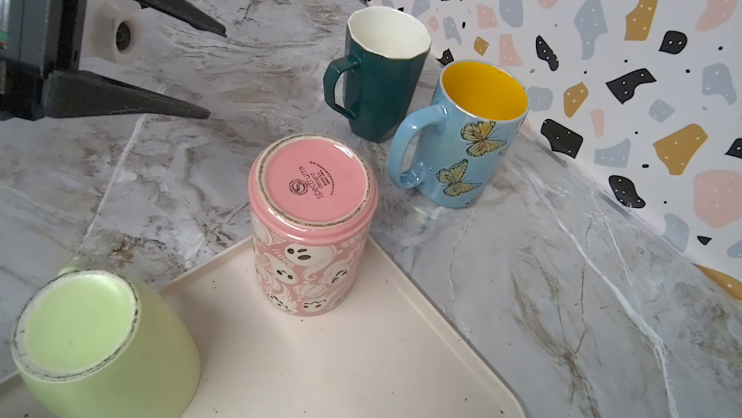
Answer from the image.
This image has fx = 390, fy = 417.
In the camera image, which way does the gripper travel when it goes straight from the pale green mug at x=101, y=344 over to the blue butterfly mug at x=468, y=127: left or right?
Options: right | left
right
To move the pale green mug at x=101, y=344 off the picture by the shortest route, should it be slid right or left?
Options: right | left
left
